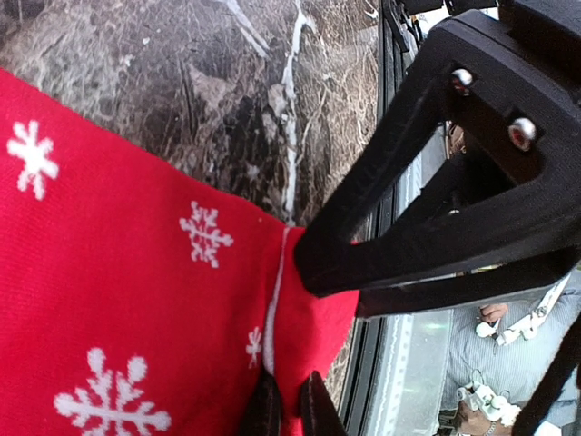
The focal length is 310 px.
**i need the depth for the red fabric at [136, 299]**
That's 5.6 cm.

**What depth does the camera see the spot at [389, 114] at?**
Roughly 7.2 cm.

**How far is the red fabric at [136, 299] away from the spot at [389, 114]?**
I'd say 7.1 cm.

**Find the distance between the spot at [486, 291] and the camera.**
Roughly 8.6 cm.

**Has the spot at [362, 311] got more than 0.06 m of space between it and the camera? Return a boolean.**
true

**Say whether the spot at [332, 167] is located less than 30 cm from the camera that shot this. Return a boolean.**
true

